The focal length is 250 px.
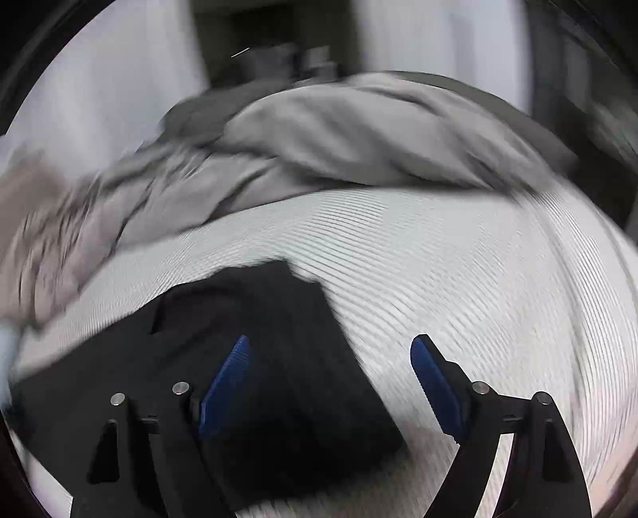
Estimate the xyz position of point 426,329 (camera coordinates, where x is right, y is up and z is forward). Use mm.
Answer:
(92, -55, 216)

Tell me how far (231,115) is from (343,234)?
17.15 inches

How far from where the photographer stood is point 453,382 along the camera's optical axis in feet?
0.248

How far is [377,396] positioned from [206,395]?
0.146 metres

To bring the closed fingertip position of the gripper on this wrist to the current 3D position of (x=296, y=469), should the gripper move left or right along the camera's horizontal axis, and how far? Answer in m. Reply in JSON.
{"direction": "left", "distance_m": 0.026}

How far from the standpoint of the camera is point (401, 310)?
0.779ft

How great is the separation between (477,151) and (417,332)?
30.6 centimetres

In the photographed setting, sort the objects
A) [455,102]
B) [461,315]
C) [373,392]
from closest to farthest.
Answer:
[373,392], [461,315], [455,102]

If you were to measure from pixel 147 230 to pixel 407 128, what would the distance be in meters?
0.601

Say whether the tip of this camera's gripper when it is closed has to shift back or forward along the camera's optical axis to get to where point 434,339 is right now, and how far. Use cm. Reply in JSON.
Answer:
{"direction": "forward", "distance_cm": 7.7}

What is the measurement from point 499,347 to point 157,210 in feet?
2.211

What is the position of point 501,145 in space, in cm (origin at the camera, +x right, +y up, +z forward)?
(28.5, 21.2, 28.7)

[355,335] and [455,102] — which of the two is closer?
[355,335]

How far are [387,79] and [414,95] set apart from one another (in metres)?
0.097

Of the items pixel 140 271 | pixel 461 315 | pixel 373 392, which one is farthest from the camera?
pixel 140 271

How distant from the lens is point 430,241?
30.1cm

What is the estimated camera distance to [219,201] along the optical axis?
45.1cm

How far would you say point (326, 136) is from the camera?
375mm

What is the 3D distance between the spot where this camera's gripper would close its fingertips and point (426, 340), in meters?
0.050

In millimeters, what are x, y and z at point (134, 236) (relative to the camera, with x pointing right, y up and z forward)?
(-502, 91, 469)

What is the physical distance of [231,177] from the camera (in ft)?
1.466

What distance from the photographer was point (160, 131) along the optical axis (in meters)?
0.530

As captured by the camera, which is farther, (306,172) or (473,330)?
(306,172)

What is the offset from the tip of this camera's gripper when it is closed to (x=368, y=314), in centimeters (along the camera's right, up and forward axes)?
(3.7, -0.7, 11.2)

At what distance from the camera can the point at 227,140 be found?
450 millimetres

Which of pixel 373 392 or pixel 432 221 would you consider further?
pixel 432 221

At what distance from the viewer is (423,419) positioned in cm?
15.5
